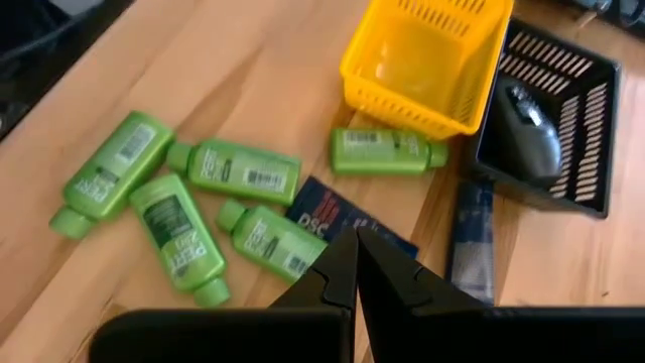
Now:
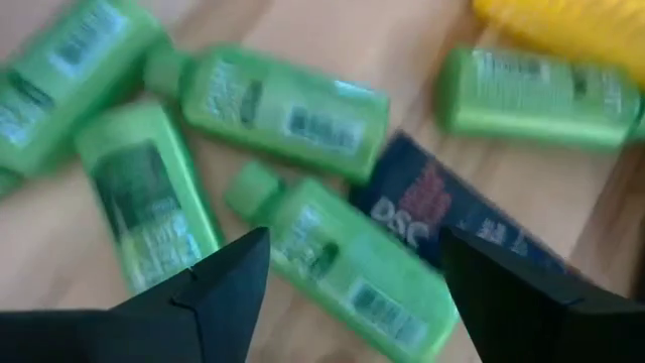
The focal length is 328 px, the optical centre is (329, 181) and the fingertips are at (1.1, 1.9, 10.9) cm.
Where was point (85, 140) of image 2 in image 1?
[135, 198]
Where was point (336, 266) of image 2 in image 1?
[277, 249]
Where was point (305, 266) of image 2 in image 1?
[262, 251]
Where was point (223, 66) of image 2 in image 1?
[210, 152]
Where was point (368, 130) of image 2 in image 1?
[290, 178]
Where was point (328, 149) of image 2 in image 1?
[269, 190]
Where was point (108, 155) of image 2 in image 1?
[150, 205]
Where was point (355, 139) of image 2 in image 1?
[283, 183]
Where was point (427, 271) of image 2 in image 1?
[325, 245]
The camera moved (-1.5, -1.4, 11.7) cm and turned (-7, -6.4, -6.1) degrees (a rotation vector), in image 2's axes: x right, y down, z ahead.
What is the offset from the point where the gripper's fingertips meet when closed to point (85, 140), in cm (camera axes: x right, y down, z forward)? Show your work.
In image 1: (135, 198)
Lens distortion: small
Corrected for the turn = (135, 198) rotated by (7, 6.4, 6.1) degrees = (182, 140)
Disparity in x = 182 - 85 = 97 px
Pixels from centre = 182 - 329 = -147 px
Depth = (focal length * move right - pixels from centre * move ahead) / disparity = (328 * (-1.5) - (-147) * 11.7) / 97 = (-492 - (-1719.9)) / 97 = 1227.9 / 97 = 12.7 cm
Right of the camera: about -9.6 cm
Down from the camera: about -1.6 cm
From the fingertips = (right, down, depth) - fingertips = (-9.6, -1.6, 12.7) - (1.1, 1.9, 10.9) = (-10.7, -3.5, 1.8) cm
Between the fingers? no
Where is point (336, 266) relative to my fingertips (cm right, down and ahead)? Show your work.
In image 1: (277, 249)
Lens distortion: small
Corrected for the turn = (277, 249) rotated by (7, 6.4, 6.1) degrees = (310, 204)
Disparity in y = 204 - 266 = -62 px
Pixels from centre = 204 - 181 = 23 px
Depth = (focal length * move down - pixels from centre * move ahead) / disparity = (328 * (-1.4) - 23 * 11.7) / (-62) = (-459.2 - 269.1) / (-62) = -728.3 / (-62) = 11.7 cm
Right of the camera = (x - centre x) * depth / focal length = (336 - 329) * 11.7 / 328 = 0.2 cm
Down from the camera = (y - centre y) * depth / focal length = (266 - 181) * 11.7 / 328 = 3.0 cm
From the fingertips = (right, down, depth) - fingertips = (0.2, 3.0, 11.7) - (1.1, 1.9, 10.9) = (-0.9, 1.1, 0.8) cm
Between the fingers? maybe
